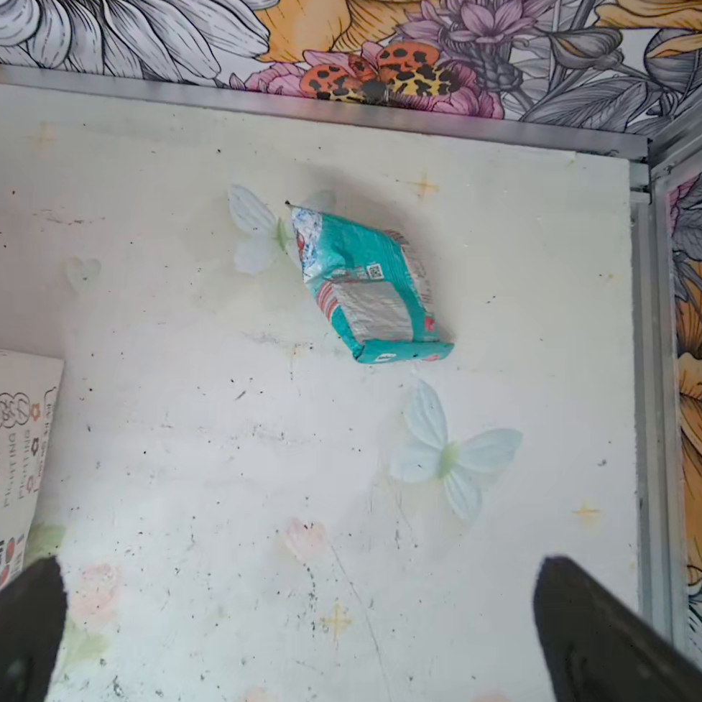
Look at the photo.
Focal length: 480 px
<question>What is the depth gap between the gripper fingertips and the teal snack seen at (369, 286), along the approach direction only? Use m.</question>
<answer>approximately 0.287 m</answer>
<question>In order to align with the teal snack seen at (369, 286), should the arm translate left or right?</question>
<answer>right</answer>
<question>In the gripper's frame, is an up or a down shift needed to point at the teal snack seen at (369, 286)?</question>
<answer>down</answer>
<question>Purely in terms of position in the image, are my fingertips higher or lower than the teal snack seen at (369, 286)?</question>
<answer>lower</answer>
